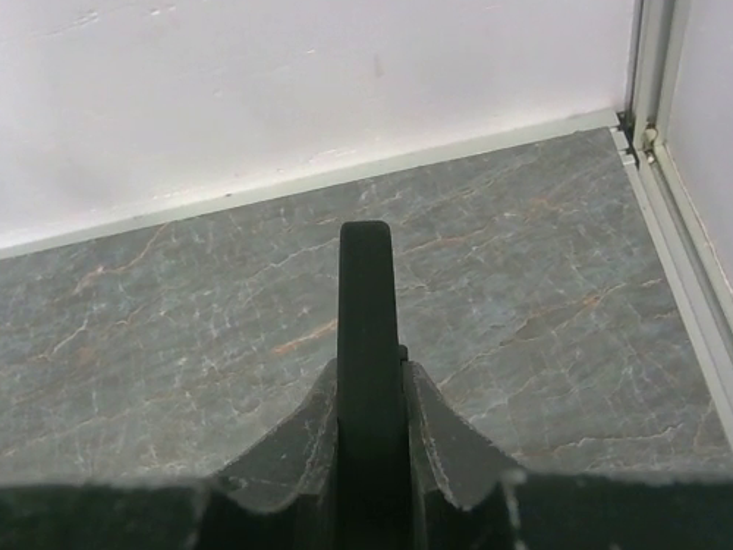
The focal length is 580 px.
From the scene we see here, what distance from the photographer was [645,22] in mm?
428

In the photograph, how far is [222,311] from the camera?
19.15 inches

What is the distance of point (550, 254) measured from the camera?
0.43 metres

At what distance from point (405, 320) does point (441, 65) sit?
0.708 ft

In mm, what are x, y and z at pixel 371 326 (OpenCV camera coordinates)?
(1, 10, 114)

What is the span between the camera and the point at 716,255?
0.43 metres

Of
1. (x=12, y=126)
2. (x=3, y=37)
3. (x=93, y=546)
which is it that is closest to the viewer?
(x=93, y=546)

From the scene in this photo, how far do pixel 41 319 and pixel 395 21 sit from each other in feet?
1.37

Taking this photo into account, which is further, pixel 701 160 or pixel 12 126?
pixel 12 126

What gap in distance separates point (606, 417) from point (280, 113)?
1.195 ft

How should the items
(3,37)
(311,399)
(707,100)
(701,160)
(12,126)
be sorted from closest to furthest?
(311,399) < (707,100) < (701,160) < (3,37) < (12,126)

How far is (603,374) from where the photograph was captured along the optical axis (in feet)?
1.19

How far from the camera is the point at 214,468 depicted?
40.5cm

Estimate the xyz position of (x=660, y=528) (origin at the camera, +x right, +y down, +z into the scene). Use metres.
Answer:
(0.017, 0.015, 0.032)

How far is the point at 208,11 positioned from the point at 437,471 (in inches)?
17.70

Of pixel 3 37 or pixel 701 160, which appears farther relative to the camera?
pixel 3 37

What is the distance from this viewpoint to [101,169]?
567 millimetres

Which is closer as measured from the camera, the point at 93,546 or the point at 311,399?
the point at 93,546

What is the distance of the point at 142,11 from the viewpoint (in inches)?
17.47

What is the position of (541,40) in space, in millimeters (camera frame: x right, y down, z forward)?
(141, -188, 460)

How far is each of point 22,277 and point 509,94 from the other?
19.99 inches

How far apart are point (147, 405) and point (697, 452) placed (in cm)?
38.8

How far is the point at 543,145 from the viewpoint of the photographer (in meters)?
0.49
